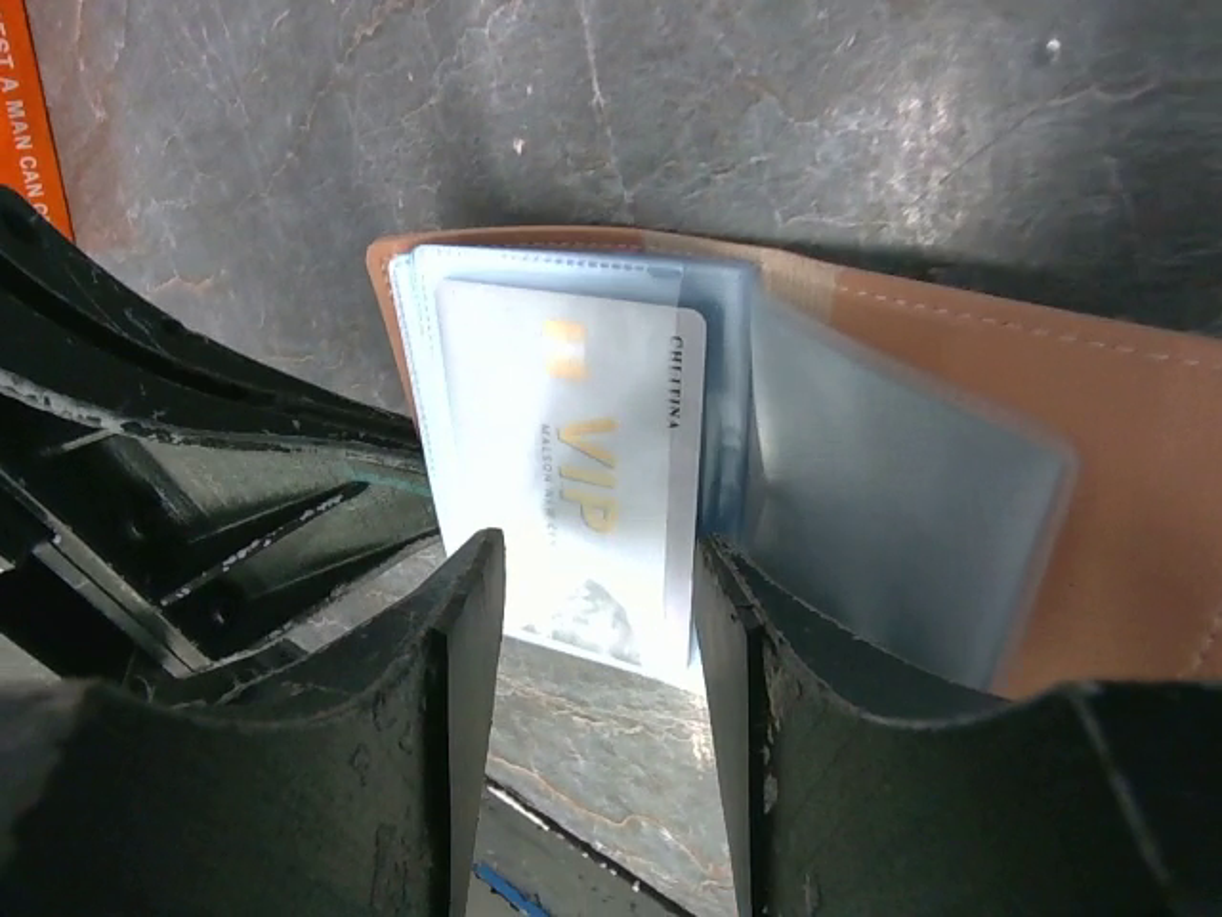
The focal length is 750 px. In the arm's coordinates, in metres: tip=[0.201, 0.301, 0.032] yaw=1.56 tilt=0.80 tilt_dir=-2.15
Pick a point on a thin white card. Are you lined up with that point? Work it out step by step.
Thin white card: at (569, 409)
Where the gripper would land if it went straight down: (615, 537)
Offset right in the picture ≈ -0.009 m
Offset up in the picture ≈ 0.027 m
Picture right, in the arm's axes = (cos(yaw), sin(yaw)) = (cos(1.56), sin(1.56)) = (0.011, 1.000)
Picture up, in the arm's axes = (-sin(yaw), cos(yaw)) = (-1.000, 0.011)
Move = offset right × picture right + offset up × picture up = -0.009 × (0.011, 1.000) + 0.027 × (-1.000, 0.011) = (-0.027, -0.009) m
Goal = tip + move = (0.201, 0.301) + (-0.027, -0.009) = (0.174, 0.292) m
Distance to move = √((-0.027)² + (-0.009)²) = 0.028 m
Lined up (within 0.02 m)? 0.028 ≥ 0.02, so no
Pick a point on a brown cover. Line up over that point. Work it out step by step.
Brown cover: at (1131, 392)
Where the gripper would land if it went straight down: (615, 537)
Offset right in the picture ≈ 0.075 m
Offset up in the picture ≈ 0.049 m
Picture right, in the arm's axes = (cos(yaw), sin(yaw)) = (cos(1.56), sin(1.56)) = (0.011, 1.000)
Picture up, in the arm's axes = (-sin(yaw), cos(yaw)) = (-1.000, 0.011)
Move = offset right × picture right + offset up × picture up = 0.075 × (0.011, 1.000) + 0.049 × (-1.000, 0.011) = (-0.048, 0.076) m
Goal = tip + move = (0.201, 0.301) + (-0.048, 0.076) = (0.153, 0.377) m
Distance to move = √((-0.048)² + 0.076²) = 0.090 m
Lined up before the move (within 0.02 m)? 0.090 ≥ 0.02, so no
